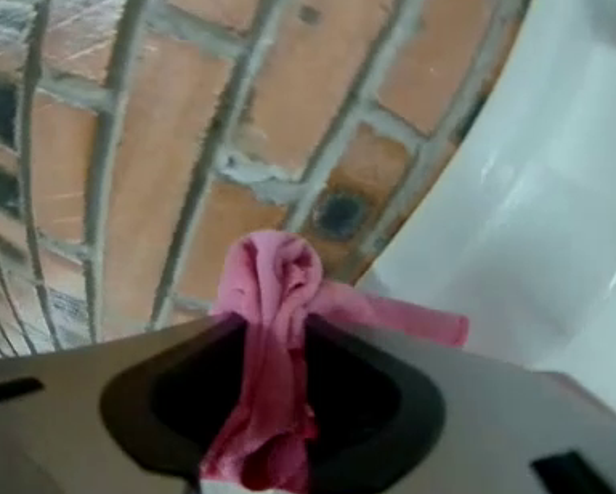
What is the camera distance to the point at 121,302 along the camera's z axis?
199 millimetres

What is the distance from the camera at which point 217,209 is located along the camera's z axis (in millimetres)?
142

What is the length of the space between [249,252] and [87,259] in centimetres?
15.9

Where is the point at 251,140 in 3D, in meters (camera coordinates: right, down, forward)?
(-0.030, -0.056, 0.116)

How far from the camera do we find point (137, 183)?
120 millimetres

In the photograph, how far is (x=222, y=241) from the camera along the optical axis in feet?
0.527

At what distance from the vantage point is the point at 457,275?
164 millimetres

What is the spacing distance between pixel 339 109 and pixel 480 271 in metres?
0.143

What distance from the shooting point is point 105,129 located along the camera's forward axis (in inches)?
3.69

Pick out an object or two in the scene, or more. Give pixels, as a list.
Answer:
- cloth (273,369)

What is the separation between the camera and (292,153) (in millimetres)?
125

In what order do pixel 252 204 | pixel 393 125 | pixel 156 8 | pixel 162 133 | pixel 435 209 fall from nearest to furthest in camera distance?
pixel 156 8 → pixel 162 133 → pixel 393 125 → pixel 252 204 → pixel 435 209

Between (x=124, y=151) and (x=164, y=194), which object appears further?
(x=164, y=194)

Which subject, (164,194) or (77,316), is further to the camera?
(77,316)

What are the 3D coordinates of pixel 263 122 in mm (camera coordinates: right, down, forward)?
(-22, -63, 111)

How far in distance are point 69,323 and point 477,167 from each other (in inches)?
17.59

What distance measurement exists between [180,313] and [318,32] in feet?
0.812

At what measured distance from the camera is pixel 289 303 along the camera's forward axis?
0.354 feet
